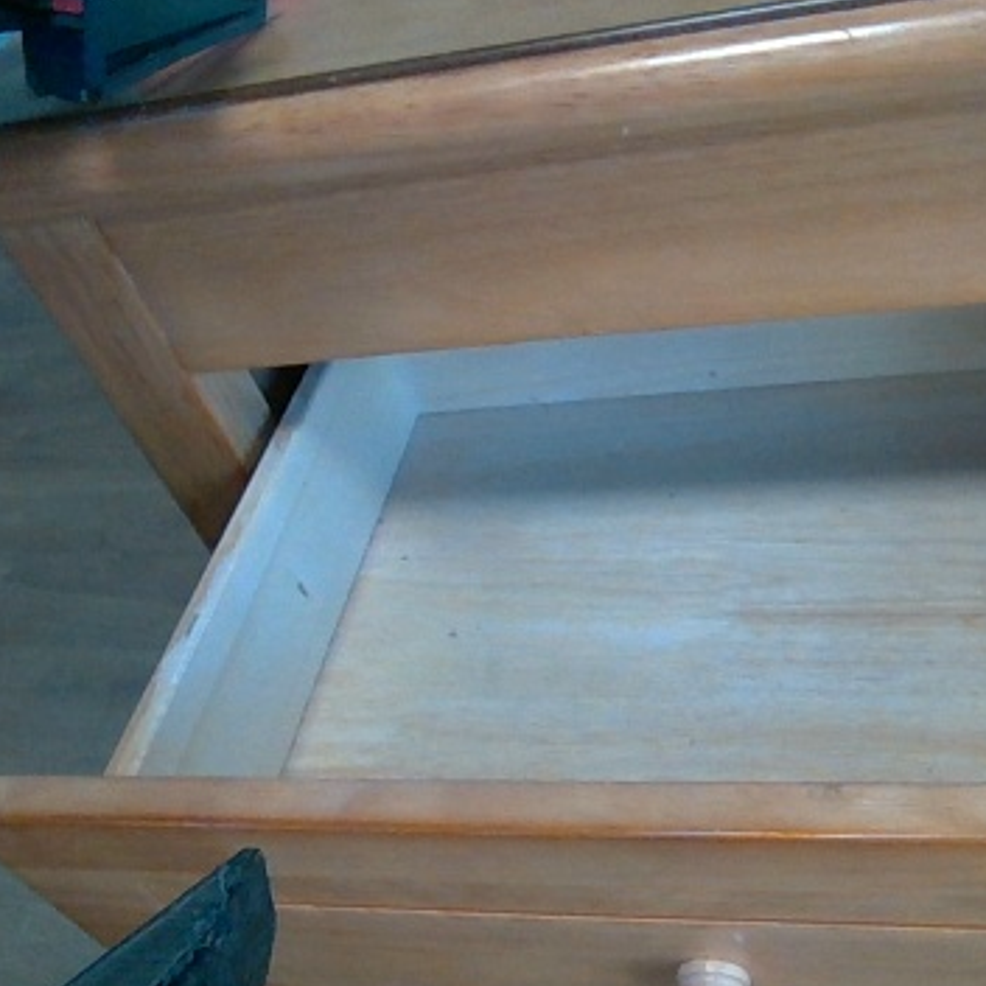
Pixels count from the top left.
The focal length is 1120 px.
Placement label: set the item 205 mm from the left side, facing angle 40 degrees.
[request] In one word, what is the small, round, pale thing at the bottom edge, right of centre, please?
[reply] Knob
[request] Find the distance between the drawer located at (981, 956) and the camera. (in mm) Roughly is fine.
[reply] 255 mm.
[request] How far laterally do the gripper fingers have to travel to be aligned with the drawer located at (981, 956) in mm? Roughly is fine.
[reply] 76 mm right.
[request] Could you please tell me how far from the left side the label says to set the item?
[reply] 205 mm
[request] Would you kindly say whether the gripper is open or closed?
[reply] The gripper is open, with its dark fingers spread apart.
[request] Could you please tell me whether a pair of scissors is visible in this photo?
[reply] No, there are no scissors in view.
